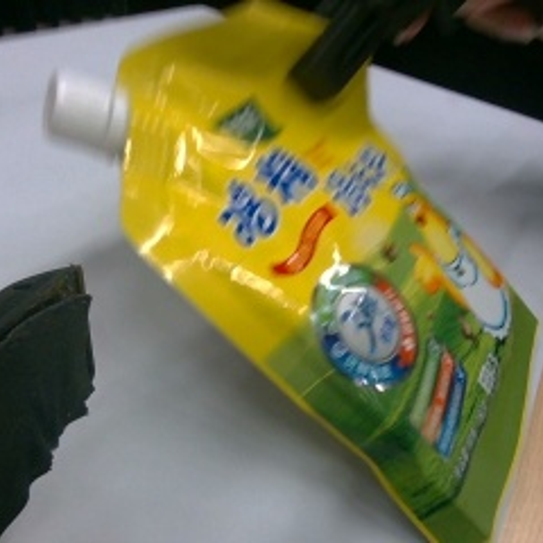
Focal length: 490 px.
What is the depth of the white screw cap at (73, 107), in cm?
16.3
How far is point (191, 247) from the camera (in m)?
0.15
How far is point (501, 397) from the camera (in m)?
0.19
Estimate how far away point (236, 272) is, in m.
0.15
